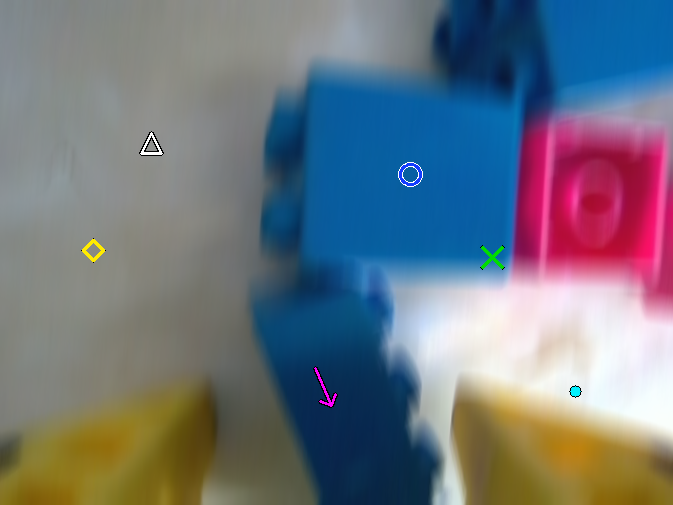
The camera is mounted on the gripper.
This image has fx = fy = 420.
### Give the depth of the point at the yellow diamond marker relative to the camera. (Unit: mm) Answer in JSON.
{"value_mm": 87}

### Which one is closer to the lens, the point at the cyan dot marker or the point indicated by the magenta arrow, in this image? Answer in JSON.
{"value": "point indicated by the magenta arrow"}

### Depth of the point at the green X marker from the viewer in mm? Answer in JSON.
{"value_mm": 73}

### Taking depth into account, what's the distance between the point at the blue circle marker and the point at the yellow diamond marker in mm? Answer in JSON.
{"value_mm": 67}

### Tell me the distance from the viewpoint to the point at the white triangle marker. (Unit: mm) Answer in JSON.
{"value_mm": 88}

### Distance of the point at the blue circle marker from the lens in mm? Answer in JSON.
{"value_mm": 69}

